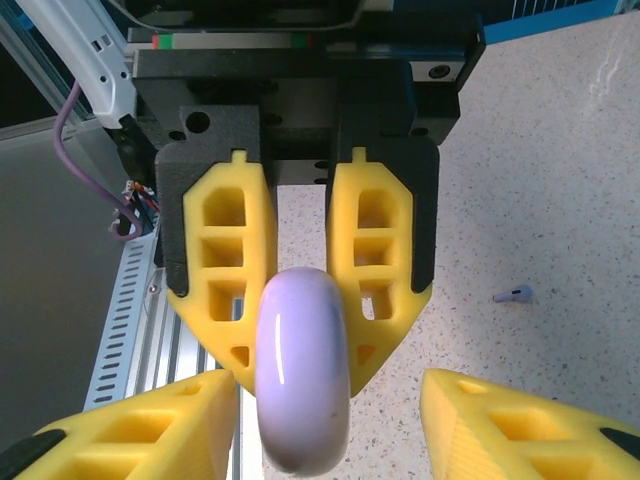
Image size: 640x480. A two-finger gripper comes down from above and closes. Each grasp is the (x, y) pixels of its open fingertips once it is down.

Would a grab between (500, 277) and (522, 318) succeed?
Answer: Yes

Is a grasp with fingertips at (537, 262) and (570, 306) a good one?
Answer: No

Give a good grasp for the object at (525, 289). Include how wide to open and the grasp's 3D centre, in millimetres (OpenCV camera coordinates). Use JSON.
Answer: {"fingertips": [[502, 282], [524, 313]], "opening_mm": 35, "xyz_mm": [175, 49, 356]}

